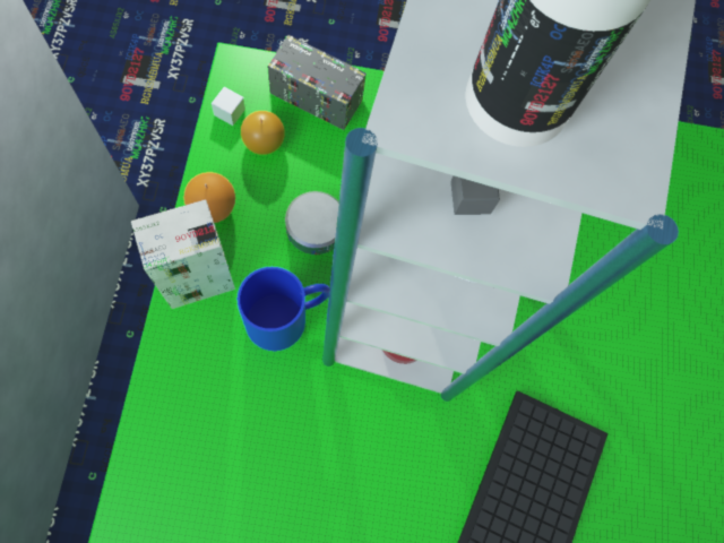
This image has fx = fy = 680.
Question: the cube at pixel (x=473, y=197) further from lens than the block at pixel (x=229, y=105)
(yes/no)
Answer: no

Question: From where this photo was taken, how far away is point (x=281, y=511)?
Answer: 85.0 centimetres

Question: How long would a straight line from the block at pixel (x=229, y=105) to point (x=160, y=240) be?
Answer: 29.8 centimetres

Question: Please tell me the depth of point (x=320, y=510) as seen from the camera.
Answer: 85.4 centimetres

